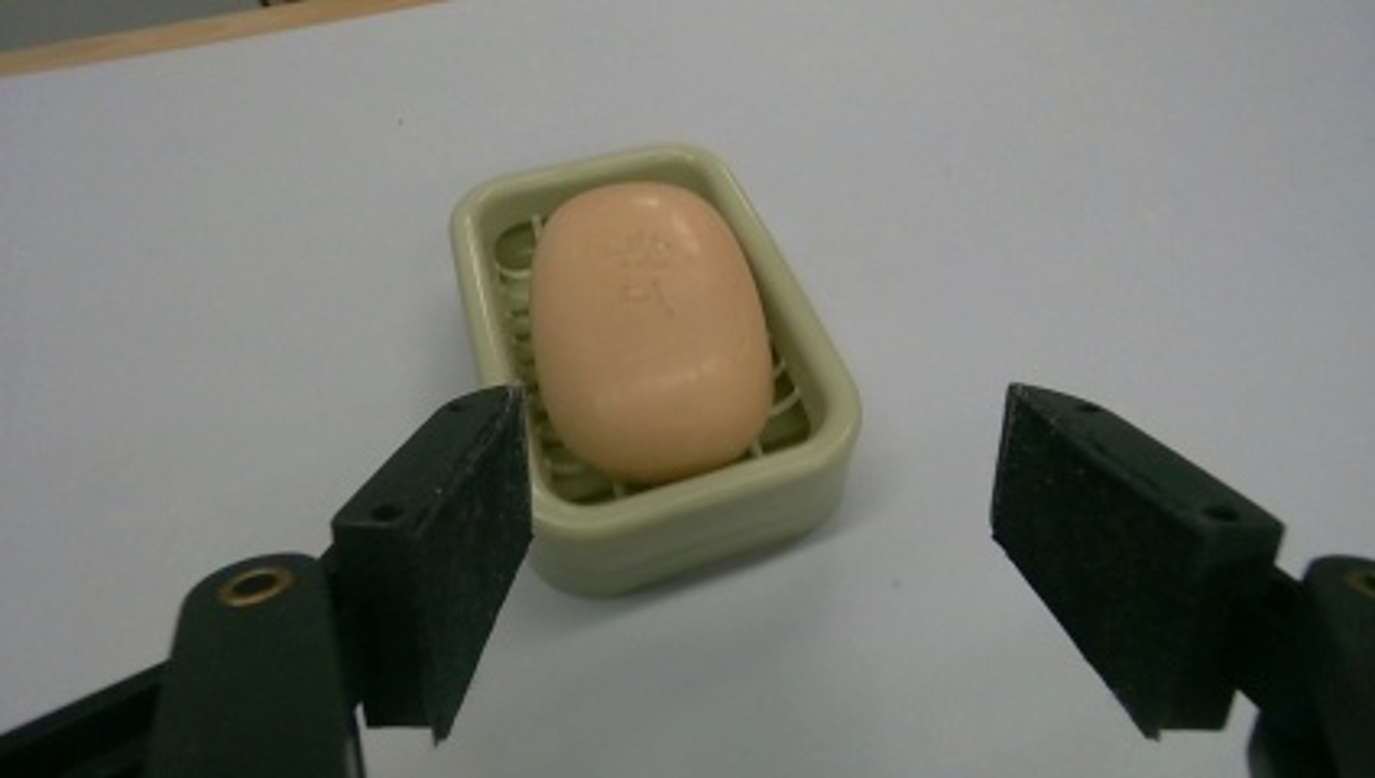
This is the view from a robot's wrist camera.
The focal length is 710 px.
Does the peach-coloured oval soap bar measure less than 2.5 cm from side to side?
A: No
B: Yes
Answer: A: No
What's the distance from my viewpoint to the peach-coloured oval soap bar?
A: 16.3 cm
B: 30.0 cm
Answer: A: 16.3 cm
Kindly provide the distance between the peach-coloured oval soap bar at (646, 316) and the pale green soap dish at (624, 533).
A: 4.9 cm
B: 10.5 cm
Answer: A: 4.9 cm
